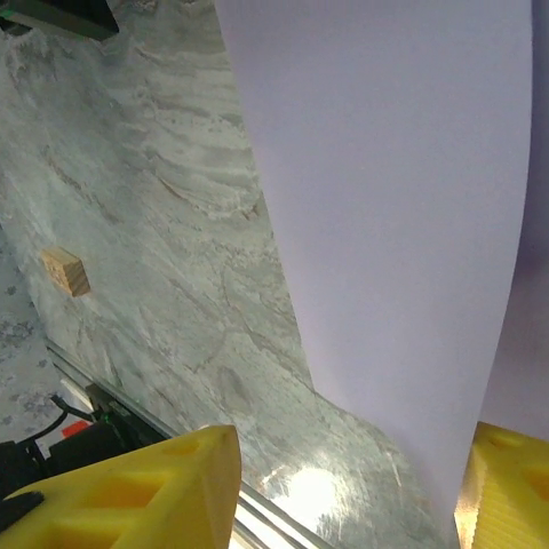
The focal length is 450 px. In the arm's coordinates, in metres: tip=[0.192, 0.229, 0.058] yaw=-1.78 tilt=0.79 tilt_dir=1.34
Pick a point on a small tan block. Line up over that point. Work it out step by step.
Small tan block: pixel (64, 268)
Spot straight below the gripper: (459, 354)
Error right in the image ≈ -0.337 m
Error up in the image ≈ -0.066 m, after correcting for the viewing angle (in raw pixels, the point is above the landing spot)
Image right, in the arm's axes = (cos(yaw), sin(yaw)) = (cos(-1.78), sin(-1.78)) = (-0.208, -0.978)
Image up, in the arm's axes = (-sin(yaw), cos(yaw)) = (0.978, -0.208)
Move = error right × image right + error up × image up = -0.337 × (-0.208, -0.978) + (-0.066) × (0.978, -0.208) = (0.006, 0.343) m
Goal = tip + move = (0.192, 0.229) + (0.006, 0.343) = (0.198, 0.572) m
Length of the move = √(0.006² + 0.343²) = 0.343 m
Lined up already (within 0.02 m)? 0.343 ≥ 0.02, so no
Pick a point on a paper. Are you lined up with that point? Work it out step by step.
Paper: pixel (387, 108)
Spot straight below the gripper: (459, 354)
Error right in the image ≈ -0.026 m
Error up in the image ≈ 0.062 m
Image right, in the arm's axes = (cos(yaw), sin(yaw)) = (cos(-1.78), sin(-1.78)) = (-0.208, -0.978)
Image up, in the arm's axes = (-sin(yaw), cos(yaw)) = (0.978, -0.208)
Move = error right × image right + error up × image up = -0.026 × (-0.208, -0.978) + 0.062 × (0.978, -0.208) = (0.066, 0.013) m
Goal = tip + move = (0.192, 0.229) + (0.066, 0.013) = (0.258, 0.242) m
Length of the move = √(0.066² + 0.013²) = 0.067 m
Lined up (within 0.02 m)? 0.067 ≥ 0.02, so no
